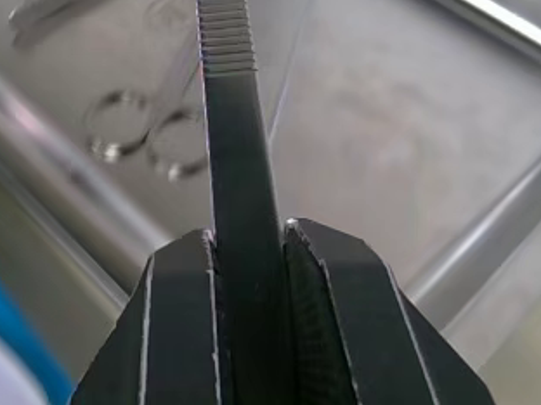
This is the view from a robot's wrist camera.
In this image, which is closer: the surface at 87,52 or the slim dark handled instrument at 226,90?
slim dark handled instrument at 226,90
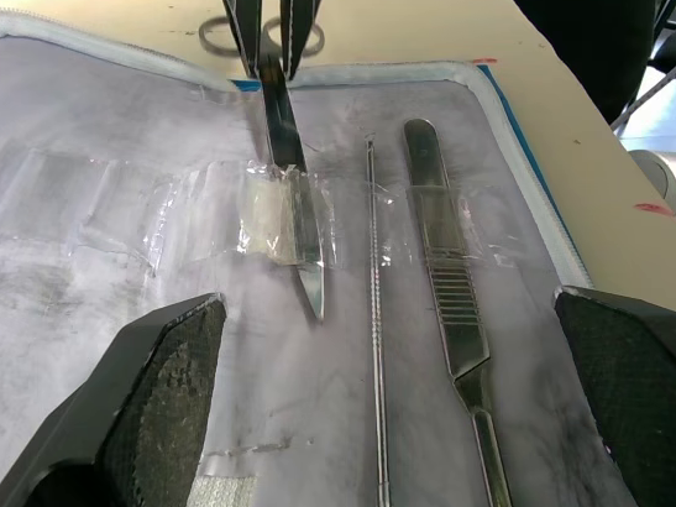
In this image, which is closer: the surface at 607,198 or the surface at 288,428?
surface at 288,428
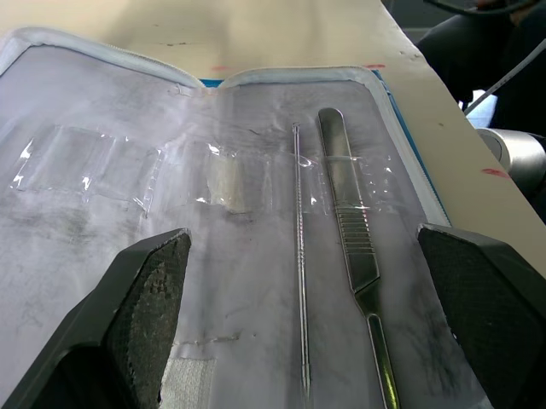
In this image, which is closer: the thin probe at 299,256 or the surface at 304,391?
surface at 304,391
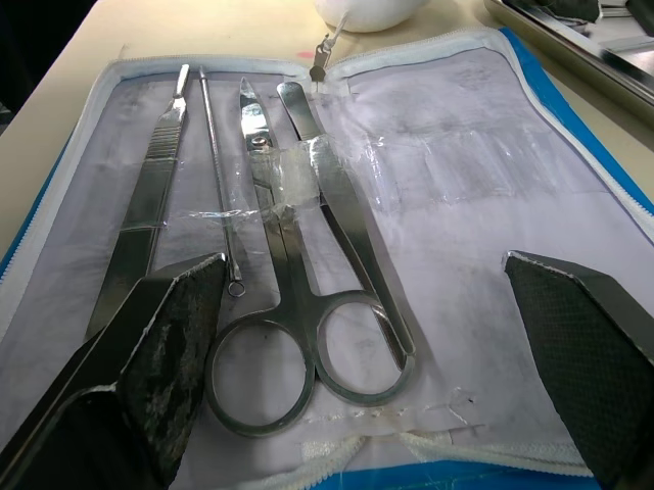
In this image, which is closer: the flat handle at 152,194 or the surface at 575,446?
surface at 575,446
